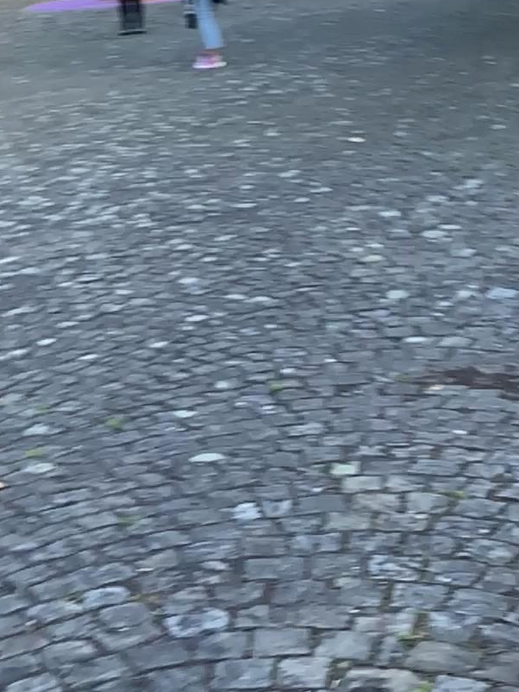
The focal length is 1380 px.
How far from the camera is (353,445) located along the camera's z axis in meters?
3.36

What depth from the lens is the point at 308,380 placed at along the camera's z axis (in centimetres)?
393

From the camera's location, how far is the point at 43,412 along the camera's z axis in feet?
12.5

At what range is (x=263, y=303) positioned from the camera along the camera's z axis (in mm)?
4849

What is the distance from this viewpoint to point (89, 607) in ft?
8.36

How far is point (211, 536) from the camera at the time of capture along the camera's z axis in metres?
2.86
